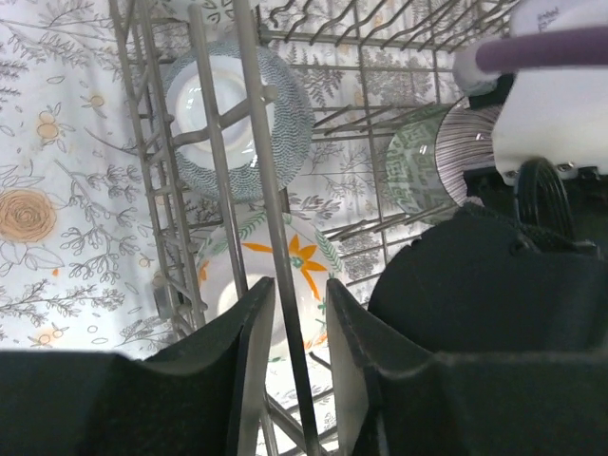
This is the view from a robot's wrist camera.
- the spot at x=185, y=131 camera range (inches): 8.5
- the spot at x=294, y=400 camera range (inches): 15.1
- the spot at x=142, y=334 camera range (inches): 12.2
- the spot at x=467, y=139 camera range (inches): 12.8
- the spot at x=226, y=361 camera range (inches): 2.7
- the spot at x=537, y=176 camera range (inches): 5.8
